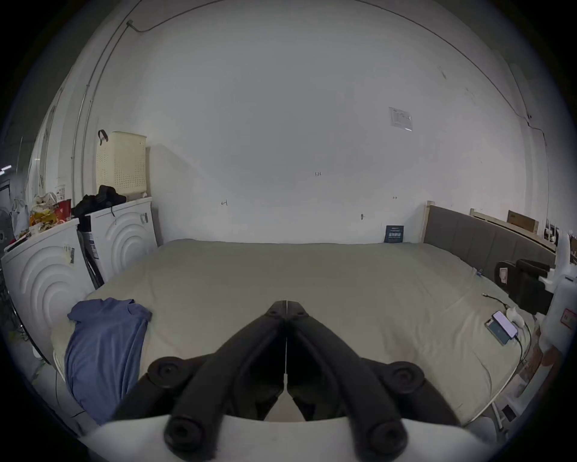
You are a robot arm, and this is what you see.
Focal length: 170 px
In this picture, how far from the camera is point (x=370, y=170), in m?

About 1.060 meters

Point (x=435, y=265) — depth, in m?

About 0.713 meters

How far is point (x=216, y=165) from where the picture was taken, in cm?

About 105.4 centimeters

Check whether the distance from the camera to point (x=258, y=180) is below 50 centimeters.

No

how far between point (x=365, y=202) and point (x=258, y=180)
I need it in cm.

About 75.7 centimeters

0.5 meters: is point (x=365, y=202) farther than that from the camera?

Yes

